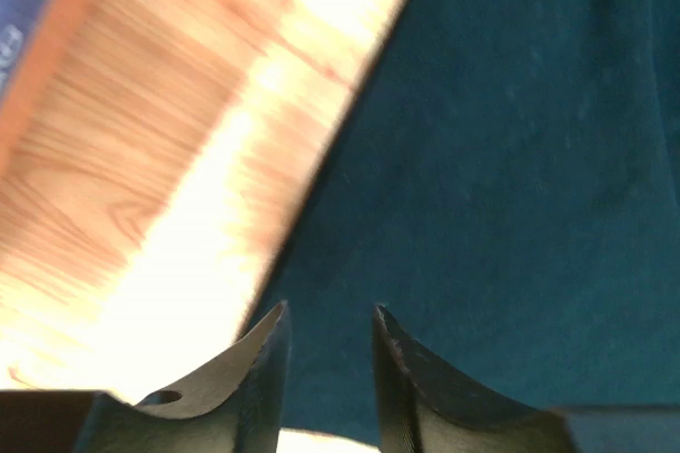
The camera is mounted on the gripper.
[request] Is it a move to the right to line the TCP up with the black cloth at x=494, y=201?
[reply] yep
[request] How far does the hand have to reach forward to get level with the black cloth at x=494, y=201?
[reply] about 4.7 centimetres
